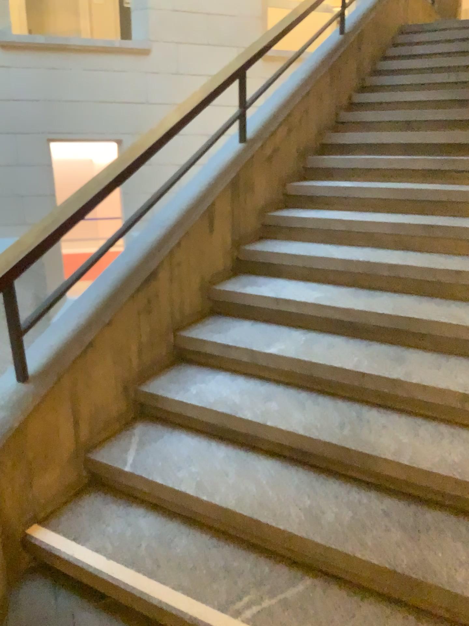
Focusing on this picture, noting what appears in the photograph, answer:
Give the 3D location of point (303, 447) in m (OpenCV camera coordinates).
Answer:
(0.26, 0.53, 1.96)

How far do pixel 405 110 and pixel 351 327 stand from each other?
2.35m

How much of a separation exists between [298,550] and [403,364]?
86 cm

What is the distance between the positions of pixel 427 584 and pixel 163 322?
150cm

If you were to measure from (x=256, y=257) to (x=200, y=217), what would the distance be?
0.51 m

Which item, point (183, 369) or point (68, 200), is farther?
point (183, 369)

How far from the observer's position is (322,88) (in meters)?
3.82

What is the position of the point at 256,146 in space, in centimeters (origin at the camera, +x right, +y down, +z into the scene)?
(14, -94, 309)

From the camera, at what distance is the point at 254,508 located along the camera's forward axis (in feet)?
5.84

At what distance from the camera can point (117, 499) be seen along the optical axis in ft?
6.72

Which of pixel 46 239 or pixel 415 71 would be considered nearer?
pixel 46 239

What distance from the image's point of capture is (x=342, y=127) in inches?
161

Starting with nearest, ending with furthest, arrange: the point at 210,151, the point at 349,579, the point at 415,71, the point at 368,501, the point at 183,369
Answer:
1. the point at 349,579
2. the point at 368,501
3. the point at 183,369
4. the point at 210,151
5. the point at 415,71

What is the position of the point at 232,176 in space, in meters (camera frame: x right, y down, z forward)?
(-0.01, -0.72, 2.90)

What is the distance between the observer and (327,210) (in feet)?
10.4

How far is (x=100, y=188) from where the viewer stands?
2.09 meters

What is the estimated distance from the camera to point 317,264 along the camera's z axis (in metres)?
2.85

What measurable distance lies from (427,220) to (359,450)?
158 centimetres

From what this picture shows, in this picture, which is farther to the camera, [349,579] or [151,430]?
[151,430]

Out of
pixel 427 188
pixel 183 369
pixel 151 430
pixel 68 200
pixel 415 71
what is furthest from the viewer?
pixel 415 71

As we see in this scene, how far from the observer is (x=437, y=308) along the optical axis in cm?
233

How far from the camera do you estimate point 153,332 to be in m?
2.41

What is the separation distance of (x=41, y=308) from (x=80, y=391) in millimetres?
367
